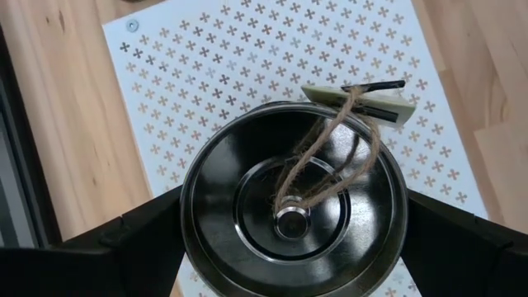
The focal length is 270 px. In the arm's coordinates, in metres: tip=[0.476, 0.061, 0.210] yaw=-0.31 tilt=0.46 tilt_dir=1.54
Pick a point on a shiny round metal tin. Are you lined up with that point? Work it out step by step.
Shiny round metal tin: pixel (293, 198)
Where the gripper would land: (291, 197)
Error right in the picture ≈ 0.002 m
Error up in the picture ≈ 0.002 m
Picture right, in the arm's axes = (cos(yaw), sin(yaw)) = (cos(-0.31), sin(-0.31)) = (0.952, -0.305)
Picture up, in the arm's axes = (-sin(yaw), cos(yaw)) = (0.305, 0.952)
Move = error right × picture right + error up × picture up = 0.002 × (0.952, -0.305) + 0.002 × (0.305, 0.952) = (0.003, 0.001) m
Target = tip + move = (0.476, 0.061) + (0.003, 0.001) = (0.479, 0.062) m
Length of the move = √(0.003² + 0.001²) = 0.003 m
Lined up (within 0.02 m)? 0.003 < 0.02, so yes
